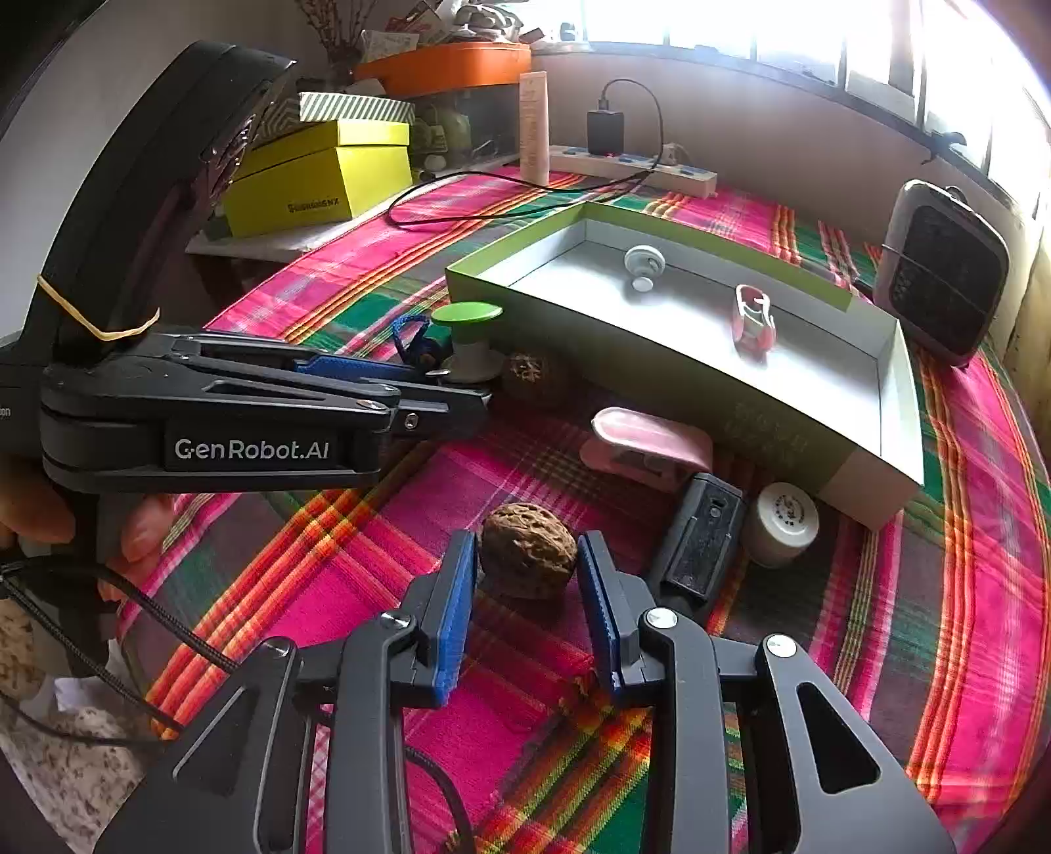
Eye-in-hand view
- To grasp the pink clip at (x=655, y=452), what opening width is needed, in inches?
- It's about 1.0 in across.
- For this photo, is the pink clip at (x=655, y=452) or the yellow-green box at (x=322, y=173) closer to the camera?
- The pink clip is nearer the lens.
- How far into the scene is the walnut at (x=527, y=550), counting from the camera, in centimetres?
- About 11.0 cm from the camera.
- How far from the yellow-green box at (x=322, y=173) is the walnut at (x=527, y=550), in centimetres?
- Close to 47.4 cm.
